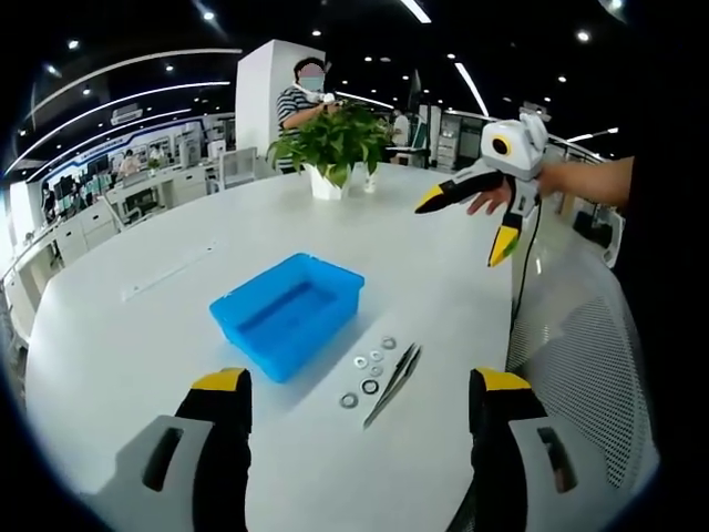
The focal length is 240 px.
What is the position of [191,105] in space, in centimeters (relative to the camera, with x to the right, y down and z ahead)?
(-388.1, -372.8, 336.1)

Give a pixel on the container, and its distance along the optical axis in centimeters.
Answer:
(288,310), 31.5 centimeters

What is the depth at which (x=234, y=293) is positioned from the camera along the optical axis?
26.3 centimetres

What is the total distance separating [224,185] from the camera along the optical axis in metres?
2.11

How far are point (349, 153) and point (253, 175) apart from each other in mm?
2155

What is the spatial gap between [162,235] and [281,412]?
677 mm

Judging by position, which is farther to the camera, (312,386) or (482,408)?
(312,386)

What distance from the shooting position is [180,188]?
1.87 metres

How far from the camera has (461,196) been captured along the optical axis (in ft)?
0.87

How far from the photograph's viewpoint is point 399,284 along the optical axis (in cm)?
38.5

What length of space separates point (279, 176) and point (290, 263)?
3.442 ft

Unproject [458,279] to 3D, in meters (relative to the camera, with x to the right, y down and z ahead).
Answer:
(0.182, 0.023, 0.402)

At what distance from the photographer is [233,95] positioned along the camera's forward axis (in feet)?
12.11

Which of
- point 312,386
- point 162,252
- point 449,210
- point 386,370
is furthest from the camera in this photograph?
point 449,210

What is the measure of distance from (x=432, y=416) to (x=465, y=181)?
27.4cm

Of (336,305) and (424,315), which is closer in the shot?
(336,305)

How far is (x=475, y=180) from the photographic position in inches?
10.27

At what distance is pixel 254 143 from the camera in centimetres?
284.2
